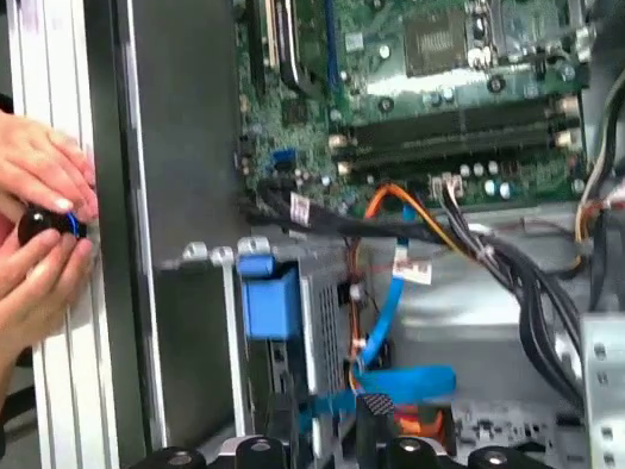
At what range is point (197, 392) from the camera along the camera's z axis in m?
0.298

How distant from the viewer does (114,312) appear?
24.1cm

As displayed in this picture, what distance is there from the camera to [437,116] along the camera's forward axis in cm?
33.0

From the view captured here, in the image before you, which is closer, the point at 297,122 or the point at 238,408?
the point at 238,408

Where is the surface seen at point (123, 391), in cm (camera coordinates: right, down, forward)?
(-9.8, 8.1, 24.1)

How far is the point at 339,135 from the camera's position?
34.5 centimetres

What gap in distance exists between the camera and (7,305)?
40.7 centimetres

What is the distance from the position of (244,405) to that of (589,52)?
300mm

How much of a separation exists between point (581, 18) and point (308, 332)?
0.243m

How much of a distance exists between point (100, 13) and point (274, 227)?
0.667ft

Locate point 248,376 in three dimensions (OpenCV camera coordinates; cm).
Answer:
(-3.3, 7.2, 24.0)

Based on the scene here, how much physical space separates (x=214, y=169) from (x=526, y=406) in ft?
0.919

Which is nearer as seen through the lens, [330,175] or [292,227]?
[292,227]

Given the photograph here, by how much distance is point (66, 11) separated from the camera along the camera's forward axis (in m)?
0.483

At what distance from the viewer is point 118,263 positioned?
24.0cm

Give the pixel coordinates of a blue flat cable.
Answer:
(394, 383)

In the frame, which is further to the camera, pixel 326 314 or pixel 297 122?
pixel 297 122

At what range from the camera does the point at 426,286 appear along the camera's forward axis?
0.359 meters
